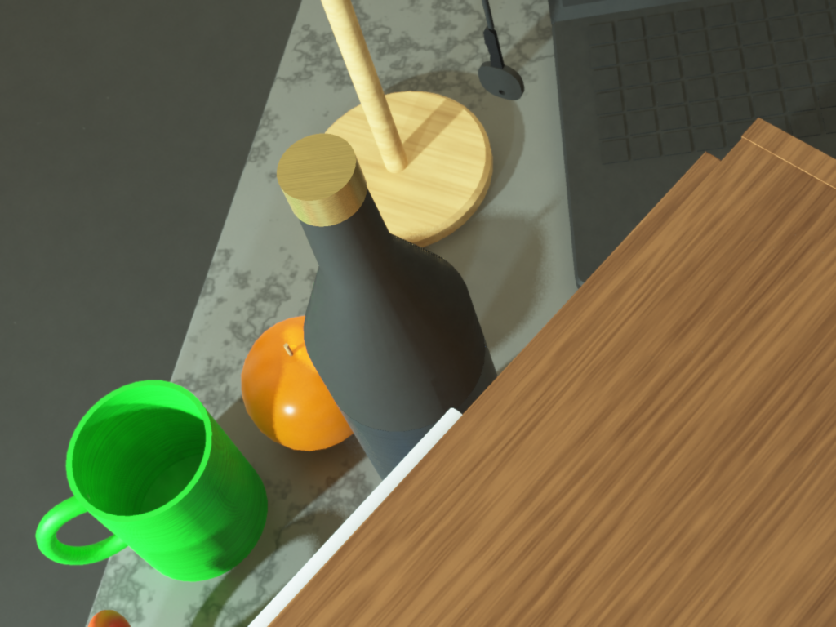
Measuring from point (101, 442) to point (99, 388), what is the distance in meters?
0.948

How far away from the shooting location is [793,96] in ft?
2.632

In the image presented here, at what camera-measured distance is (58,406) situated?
5.358 feet

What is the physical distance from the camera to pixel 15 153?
1857 millimetres

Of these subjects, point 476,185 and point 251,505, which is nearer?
point 251,505

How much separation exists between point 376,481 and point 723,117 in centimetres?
30.6

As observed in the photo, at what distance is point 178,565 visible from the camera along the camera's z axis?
71.7 centimetres

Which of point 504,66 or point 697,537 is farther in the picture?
point 504,66

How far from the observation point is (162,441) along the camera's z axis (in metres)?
0.751

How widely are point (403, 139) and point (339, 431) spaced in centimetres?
21.6

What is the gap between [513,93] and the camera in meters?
0.702

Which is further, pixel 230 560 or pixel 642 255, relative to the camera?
pixel 230 560

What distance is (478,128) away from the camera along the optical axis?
33.01 inches

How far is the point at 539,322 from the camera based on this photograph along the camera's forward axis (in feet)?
2.548

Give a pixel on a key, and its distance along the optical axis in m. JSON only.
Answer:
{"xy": [499, 73], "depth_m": 0.692}

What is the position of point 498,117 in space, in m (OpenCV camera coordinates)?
(0.052, -0.127, 0.857)

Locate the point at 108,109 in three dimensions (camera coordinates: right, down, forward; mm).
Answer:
(-437, -287, 1861)

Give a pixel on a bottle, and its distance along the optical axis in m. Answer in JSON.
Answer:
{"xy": [380, 309], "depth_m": 0.535}

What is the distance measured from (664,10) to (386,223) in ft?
0.761
